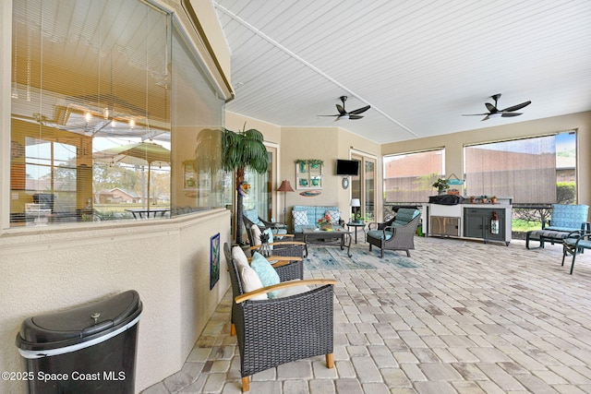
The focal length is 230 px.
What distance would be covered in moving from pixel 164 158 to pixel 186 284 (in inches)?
37.4

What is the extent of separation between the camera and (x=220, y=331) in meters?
2.12

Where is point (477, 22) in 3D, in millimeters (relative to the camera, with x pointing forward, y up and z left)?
(2764, 2063, -2156)

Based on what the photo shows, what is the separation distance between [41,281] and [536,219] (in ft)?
30.1

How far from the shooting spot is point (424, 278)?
3.46 meters

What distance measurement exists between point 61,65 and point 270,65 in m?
2.99

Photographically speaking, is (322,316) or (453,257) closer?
(322,316)

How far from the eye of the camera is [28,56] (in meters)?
1.10

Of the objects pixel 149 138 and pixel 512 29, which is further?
pixel 512 29

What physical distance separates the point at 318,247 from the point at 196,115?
4.09m

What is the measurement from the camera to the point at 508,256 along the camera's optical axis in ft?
15.4

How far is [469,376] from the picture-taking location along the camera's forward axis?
61.9 inches

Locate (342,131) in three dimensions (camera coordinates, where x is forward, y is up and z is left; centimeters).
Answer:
(696, 195, -139)

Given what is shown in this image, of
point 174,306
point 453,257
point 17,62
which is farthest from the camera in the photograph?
point 453,257

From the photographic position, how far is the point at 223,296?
2842mm

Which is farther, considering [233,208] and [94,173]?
[233,208]

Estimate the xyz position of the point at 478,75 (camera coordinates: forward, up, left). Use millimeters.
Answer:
(3877, 2021, -3039)

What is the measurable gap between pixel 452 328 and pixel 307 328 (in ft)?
4.94

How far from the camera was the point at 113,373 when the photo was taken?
1.04 metres

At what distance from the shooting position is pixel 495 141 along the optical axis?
21.7ft

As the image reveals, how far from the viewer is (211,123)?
284 cm

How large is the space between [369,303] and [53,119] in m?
3.01

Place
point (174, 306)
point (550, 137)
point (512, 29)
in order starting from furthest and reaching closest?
1. point (550, 137)
2. point (512, 29)
3. point (174, 306)
